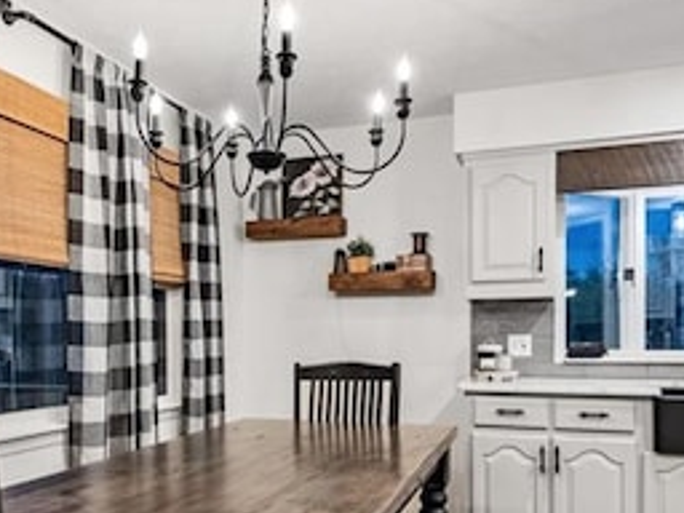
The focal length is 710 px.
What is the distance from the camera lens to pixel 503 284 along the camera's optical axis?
374 centimetres

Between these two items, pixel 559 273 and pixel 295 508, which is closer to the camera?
pixel 295 508

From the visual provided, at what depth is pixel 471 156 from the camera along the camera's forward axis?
3.87 m

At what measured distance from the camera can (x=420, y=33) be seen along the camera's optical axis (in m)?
3.11

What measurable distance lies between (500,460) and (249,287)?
6.23ft

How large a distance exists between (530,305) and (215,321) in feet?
5.83

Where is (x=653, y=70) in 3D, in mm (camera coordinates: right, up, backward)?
(1475, 856, -3593)

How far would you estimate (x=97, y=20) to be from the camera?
2937 millimetres

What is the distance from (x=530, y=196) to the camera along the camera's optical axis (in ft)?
12.3

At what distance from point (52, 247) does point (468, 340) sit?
229 centimetres

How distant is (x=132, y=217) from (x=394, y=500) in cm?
217

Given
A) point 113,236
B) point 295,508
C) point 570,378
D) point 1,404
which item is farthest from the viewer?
point 570,378

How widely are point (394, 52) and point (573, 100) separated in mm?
1003

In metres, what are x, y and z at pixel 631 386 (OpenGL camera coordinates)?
(1.34, -0.62, -3.32)

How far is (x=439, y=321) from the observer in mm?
4093

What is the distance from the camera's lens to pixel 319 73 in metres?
3.51

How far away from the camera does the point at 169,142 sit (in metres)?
3.96

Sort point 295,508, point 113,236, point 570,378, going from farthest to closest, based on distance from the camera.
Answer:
point 570,378
point 113,236
point 295,508

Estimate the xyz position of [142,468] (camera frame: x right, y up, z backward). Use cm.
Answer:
(-56, -60, -188)

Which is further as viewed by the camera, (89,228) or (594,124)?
(594,124)

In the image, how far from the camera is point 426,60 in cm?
339

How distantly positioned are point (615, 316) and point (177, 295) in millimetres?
2429

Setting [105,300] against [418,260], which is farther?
[418,260]
